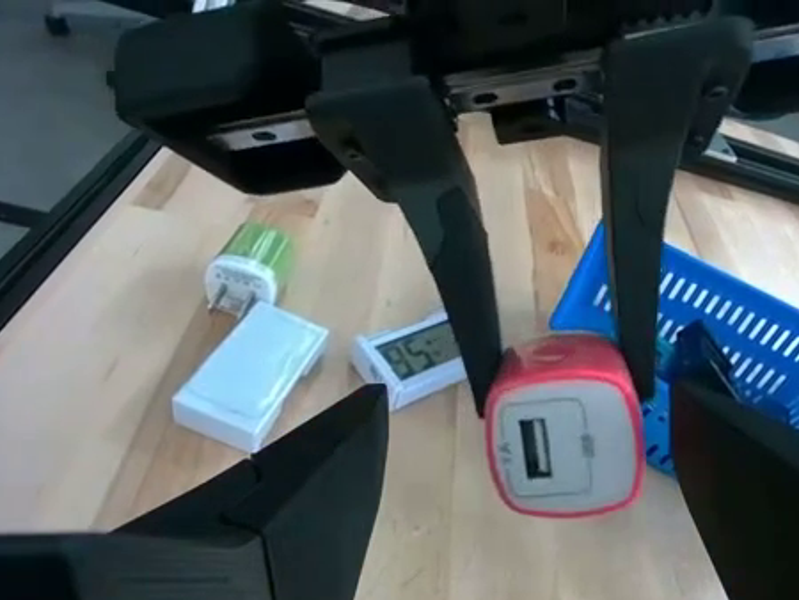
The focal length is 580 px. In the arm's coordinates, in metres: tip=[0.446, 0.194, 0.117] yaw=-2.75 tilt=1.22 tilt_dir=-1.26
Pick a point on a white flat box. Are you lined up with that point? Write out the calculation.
White flat box: pixel (254, 377)
Spot straight below the gripper: (543, 412)
Error right in the picture ~ -0.081 m
Error up in the picture ~ 0.084 m
Picture right, in the arm's axes = (cos(yaw), sin(yaw)) = (cos(-2.75), sin(-2.75)) = (-0.924, -0.382)
Picture up, in the arm's axes = (-sin(yaw), cos(yaw)) = (0.382, -0.924)
Move = error right * picture right + error up * picture up = -0.081 * (-0.924, -0.382) + 0.084 * (0.382, -0.924) = (0.107, -0.047) m
Goal = tip + move = (0.446, 0.194) + (0.107, -0.047) = (0.553, 0.147) m
Length of the move = sqrt(0.107**2 + (-0.047)**2) = 0.117 m
Lined up (within 0.02 m)? 0.117 >= 0.02, so no
